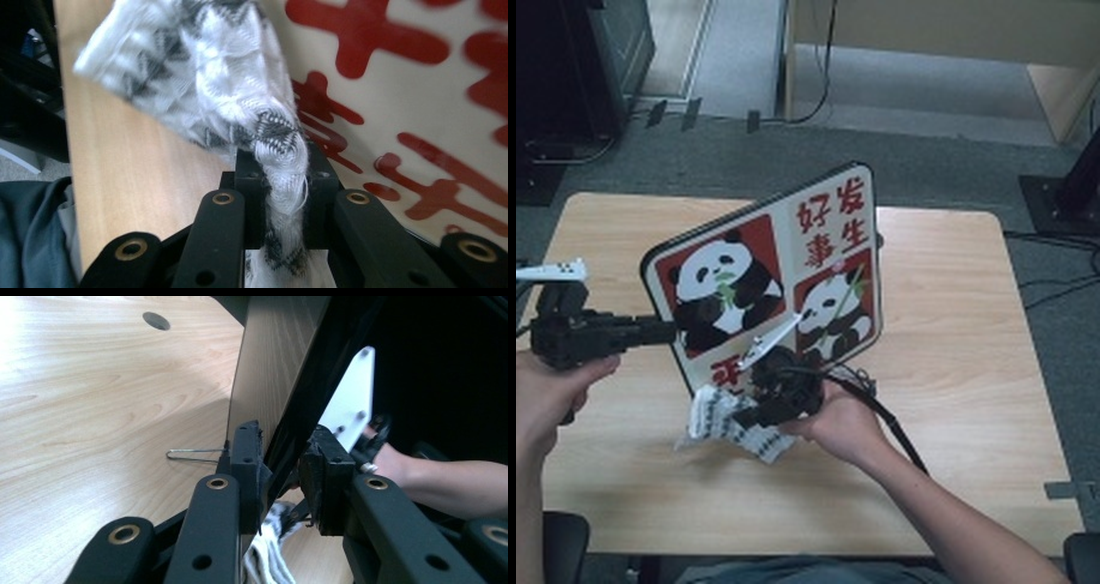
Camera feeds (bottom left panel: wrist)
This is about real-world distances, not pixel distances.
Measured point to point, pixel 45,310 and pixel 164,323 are 17.7 cm apart.
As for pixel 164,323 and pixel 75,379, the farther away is pixel 164,323.
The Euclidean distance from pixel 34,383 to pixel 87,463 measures 11.1 cm.
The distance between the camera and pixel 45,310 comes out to 34.3 cm.
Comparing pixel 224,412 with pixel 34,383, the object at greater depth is pixel 224,412.
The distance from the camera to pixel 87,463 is 25.6 cm.
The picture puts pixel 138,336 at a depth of 41.3 cm.
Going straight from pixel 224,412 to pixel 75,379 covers 19.9 cm.
